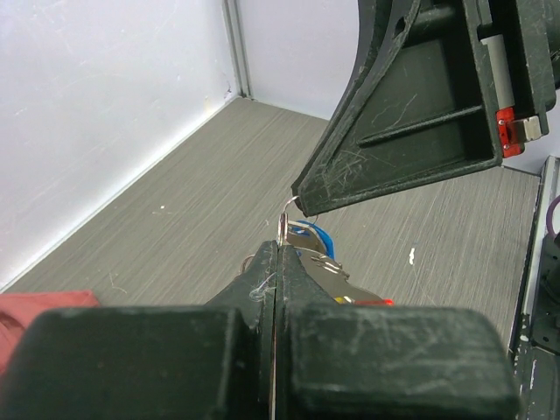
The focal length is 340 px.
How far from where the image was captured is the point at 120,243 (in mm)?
605

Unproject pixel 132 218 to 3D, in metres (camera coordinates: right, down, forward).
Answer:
(-0.278, 0.013, 0.644)

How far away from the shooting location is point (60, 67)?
1.779ft

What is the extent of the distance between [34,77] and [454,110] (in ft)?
1.987

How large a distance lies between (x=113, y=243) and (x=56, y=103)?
24.9 centimetres

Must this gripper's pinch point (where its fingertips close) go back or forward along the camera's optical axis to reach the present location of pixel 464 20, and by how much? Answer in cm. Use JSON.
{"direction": "back", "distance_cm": 2.4}

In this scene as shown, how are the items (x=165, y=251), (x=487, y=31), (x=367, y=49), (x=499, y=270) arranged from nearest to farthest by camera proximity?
(x=487, y=31) < (x=367, y=49) < (x=499, y=270) < (x=165, y=251)

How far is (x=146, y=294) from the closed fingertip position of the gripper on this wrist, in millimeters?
448

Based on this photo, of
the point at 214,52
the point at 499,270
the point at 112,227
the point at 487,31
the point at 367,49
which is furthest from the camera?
the point at 214,52

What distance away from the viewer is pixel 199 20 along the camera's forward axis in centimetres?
74.6

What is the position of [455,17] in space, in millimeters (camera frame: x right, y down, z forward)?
(66, -74, 128)

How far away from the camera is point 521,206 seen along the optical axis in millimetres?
586

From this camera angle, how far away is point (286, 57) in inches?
31.99

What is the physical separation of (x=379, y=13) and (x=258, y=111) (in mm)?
722

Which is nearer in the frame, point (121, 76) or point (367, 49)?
point (367, 49)

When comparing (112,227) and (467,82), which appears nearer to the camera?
(467,82)

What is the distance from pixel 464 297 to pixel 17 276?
715 mm

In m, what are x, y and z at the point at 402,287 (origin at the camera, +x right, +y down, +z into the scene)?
(0.179, 0.112, 0.503)

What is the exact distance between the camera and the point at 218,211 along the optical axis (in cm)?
63.7

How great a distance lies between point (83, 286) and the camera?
55.1cm

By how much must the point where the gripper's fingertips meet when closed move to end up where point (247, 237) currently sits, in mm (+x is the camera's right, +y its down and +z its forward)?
(-54, 28, 441)

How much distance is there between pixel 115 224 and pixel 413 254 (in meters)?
0.530

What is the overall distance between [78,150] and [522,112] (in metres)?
0.667

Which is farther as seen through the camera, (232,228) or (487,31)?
(232,228)

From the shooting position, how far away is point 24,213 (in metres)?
0.569

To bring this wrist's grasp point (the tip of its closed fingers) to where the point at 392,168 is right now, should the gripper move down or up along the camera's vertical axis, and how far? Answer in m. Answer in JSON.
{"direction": "up", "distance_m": 0.035}

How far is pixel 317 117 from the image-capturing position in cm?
81.3
